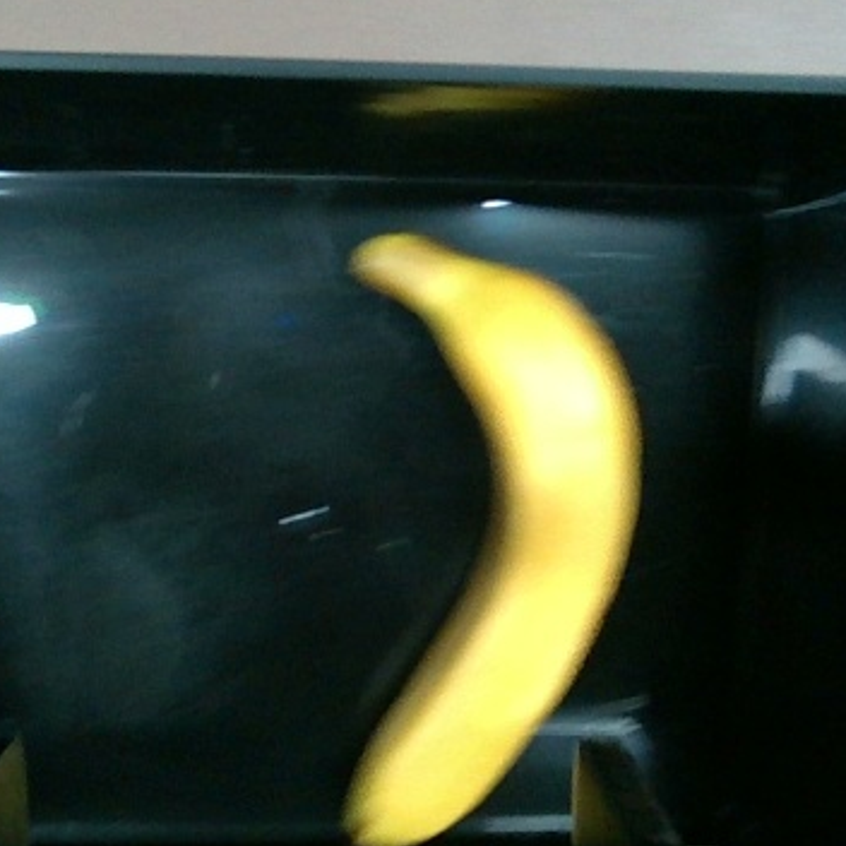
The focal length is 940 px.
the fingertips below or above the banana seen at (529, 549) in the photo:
below
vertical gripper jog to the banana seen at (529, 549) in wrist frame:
up: 0.02 metres
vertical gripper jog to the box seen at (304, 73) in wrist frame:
up: 0.13 metres
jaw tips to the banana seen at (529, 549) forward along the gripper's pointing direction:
0.10 metres
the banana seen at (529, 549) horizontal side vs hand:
right
